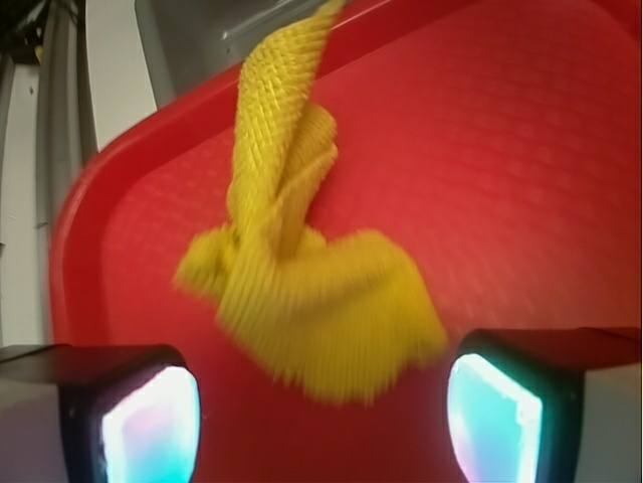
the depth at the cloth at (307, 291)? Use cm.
11.5 cm.
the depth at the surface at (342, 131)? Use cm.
14.4 cm.
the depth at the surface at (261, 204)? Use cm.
11.8 cm.
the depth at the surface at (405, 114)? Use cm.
13.8 cm.
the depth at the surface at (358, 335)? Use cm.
11.8 cm.
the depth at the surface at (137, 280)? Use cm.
15.5 cm.
